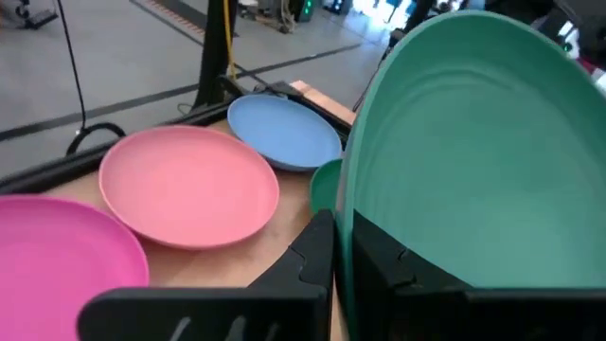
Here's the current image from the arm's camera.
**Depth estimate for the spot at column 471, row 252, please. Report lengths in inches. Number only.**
5.8

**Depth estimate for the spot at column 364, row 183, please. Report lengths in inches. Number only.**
5.0

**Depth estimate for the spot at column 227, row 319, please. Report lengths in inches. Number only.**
1.4

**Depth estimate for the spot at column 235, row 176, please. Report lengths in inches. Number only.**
16.6

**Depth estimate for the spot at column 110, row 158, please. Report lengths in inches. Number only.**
13.2

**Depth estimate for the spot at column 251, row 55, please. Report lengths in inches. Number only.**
127.3

